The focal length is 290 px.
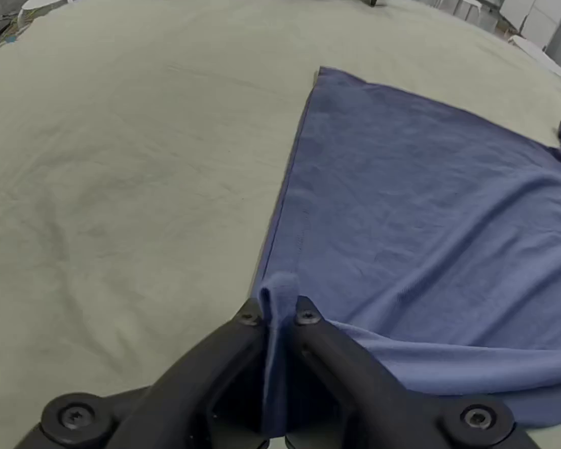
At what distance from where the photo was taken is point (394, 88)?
327mm

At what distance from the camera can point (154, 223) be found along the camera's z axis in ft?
0.641

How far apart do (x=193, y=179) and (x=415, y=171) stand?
0.668 feet

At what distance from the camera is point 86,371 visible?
0.453 ft

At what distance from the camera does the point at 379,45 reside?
0.401 meters

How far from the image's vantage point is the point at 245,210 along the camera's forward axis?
0.212m

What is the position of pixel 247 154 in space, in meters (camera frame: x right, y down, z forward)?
(-0.028, -0.060, 0.239)

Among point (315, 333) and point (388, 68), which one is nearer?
point (315, 333)

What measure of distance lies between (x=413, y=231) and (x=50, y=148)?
0.340m

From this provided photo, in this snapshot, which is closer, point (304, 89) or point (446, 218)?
point (446, 218)

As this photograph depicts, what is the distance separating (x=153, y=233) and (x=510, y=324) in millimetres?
286

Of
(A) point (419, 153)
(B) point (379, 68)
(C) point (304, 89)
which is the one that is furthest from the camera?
(B) point (379, 68)

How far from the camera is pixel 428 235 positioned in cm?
21.9

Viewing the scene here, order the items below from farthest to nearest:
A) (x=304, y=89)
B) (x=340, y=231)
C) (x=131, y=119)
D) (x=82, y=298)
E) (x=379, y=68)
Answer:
1. (x=379, y=68)
2. (x=304, y=89)
3. (x=131, y=119)
4. (x=340, y=231)
5. (x=82, y=298)

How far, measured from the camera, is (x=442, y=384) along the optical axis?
0.451ft

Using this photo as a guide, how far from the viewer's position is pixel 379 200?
231 mm

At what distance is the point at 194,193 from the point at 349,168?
0.134m

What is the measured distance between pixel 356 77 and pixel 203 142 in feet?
0.724

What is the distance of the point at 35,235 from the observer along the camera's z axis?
17.2 cm

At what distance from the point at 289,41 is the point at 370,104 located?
0.562ft

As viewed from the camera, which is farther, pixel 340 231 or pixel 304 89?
pixel 304 89

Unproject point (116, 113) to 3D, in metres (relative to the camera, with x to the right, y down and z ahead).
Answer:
(-0.170, -0.107, 0.247)

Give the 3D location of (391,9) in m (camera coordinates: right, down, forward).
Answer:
(0.293, -0.535, 0.551)
